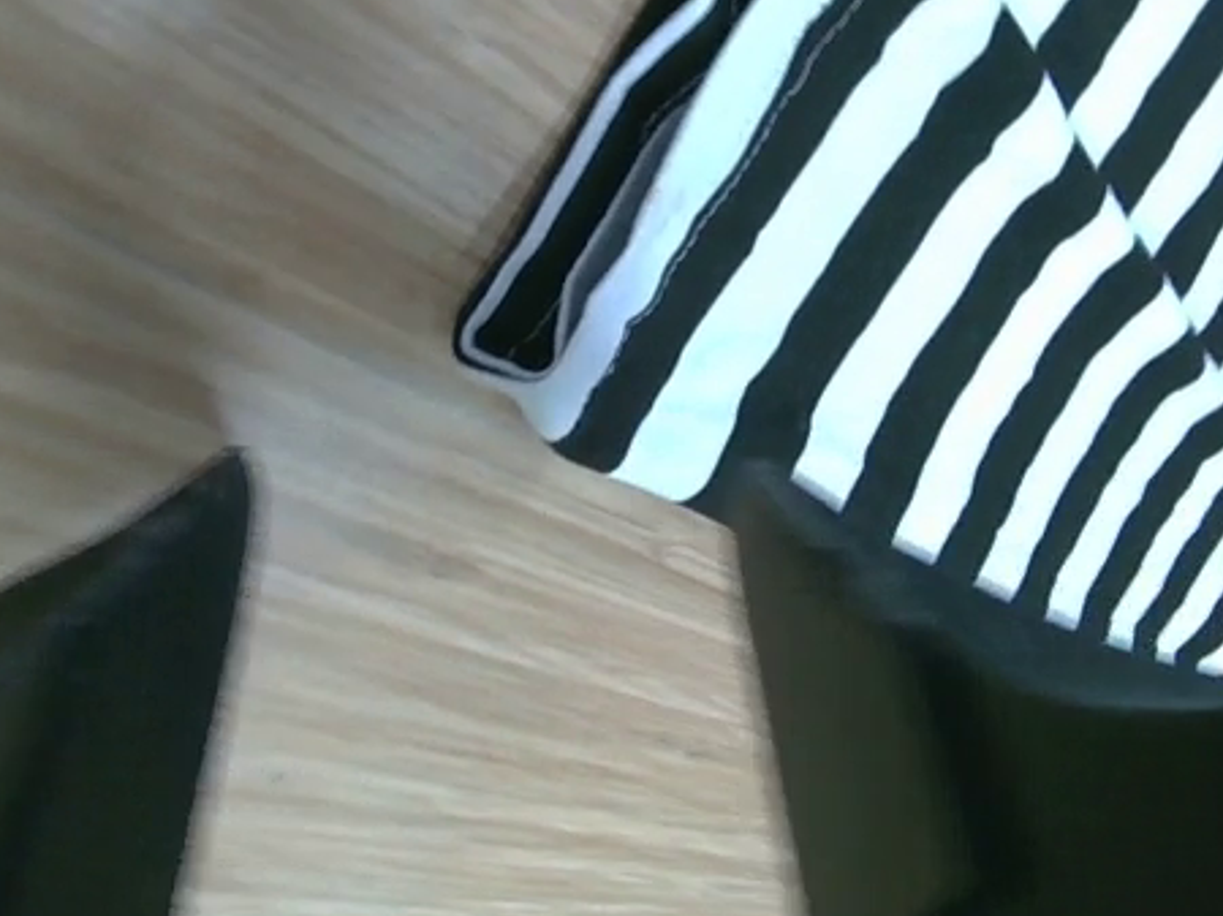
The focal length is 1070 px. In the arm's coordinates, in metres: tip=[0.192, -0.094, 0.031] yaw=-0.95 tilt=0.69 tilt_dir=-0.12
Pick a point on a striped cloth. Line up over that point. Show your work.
Striped cloth: pixel (966, 199)
Spot straight below the gripper: (426, 417)
Gap right in the picture ~ 0.114 m
Gap up in the picture ~ 0.023 m
Picture right, in the arm's axes = (cos(yaw), sin(yaw)) = (cos(-0.95), sin(-0.95)) = (0.582, -0.813)
Picture up, in the arm's axes = (-sin(yaw), cos(yaw)) = (0.813, 0.582)
Move = gap right * picture right + gap up * picture up = 0.114 * (0.582, -0.813) + 0.023 * (0.813, 0.582) = (0.085, -0.079) m
New position = tip + move = (0.192, -0.094) + (0.085, -0.079) = (0.277, -0.173) m
Length of the move = sqrt(0.085**2 + (-0.079)**2) = 0.116 m
Lined up to begin with (within 0.02 m)? 0.116 >= 0.02, so no
